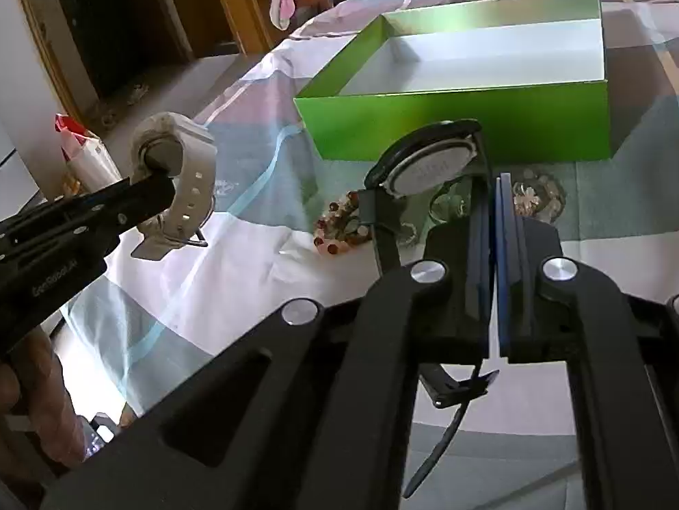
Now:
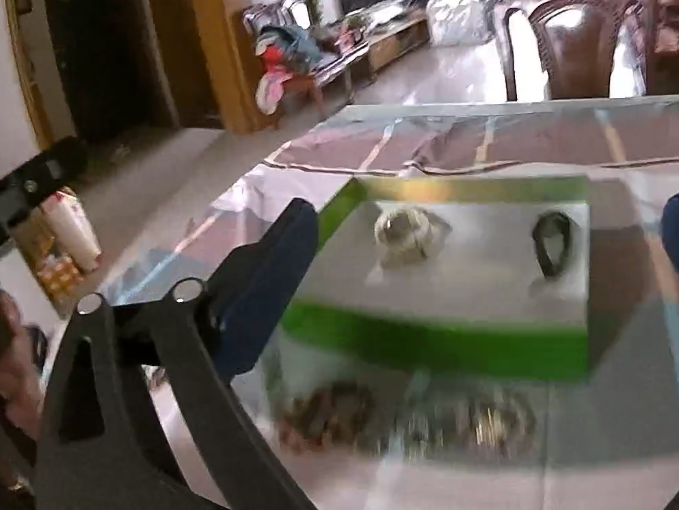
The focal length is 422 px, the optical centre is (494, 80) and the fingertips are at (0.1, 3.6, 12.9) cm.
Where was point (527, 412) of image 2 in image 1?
[557, 186]
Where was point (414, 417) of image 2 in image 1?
[448, 198]
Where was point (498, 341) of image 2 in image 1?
[525, 111]
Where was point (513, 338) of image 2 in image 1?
[539, 105]
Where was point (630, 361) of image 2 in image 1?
[648, 139]
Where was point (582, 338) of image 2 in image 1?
[603, 112]
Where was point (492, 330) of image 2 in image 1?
[520, 97]
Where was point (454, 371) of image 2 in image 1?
[485, 164]
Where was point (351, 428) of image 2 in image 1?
[386, 220]
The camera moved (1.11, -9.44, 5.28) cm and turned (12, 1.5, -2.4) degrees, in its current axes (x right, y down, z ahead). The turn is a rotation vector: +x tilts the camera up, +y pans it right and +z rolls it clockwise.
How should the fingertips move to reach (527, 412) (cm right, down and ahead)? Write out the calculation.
Same point in image 1: (557, 186)
Lens distortion: too large to triangulate
Estimated depth ≈ 23.4 cm
Right of the camera ≈ 2.4 cm
Down from the camera ≈ 23.9 cm
Offset = (right, down, depth) − fingertips = (2.4, 23.9, 23.4) − (0.1, 3.6, 12.9) = (2.3, 20.3, 10.5) cm
Between the fingers? no
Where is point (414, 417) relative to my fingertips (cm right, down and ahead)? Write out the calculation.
Same point in image 1: (448, 198)
Lens distortion: too large to triangulate
Estimated depth ≈ 23.5 cm
Right of the camera ≈ -6.0 cm
Down from the camera ≈ 25.0 cm
Offset = (right, down, depth) − fingertips = (-6.0, 25.0, 23.5) − (0.1, 3.6, 12.9) = (-6.1, 21.4, 10.6) cm
Between the fingers? no
